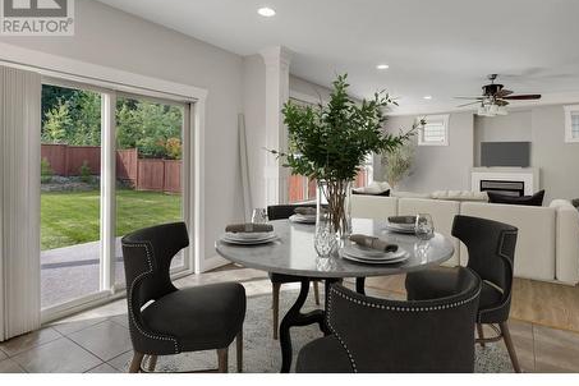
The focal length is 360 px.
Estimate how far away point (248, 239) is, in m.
1.786
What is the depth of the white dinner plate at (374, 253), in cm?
153.6
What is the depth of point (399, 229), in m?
2.062
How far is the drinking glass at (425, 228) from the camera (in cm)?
191.3
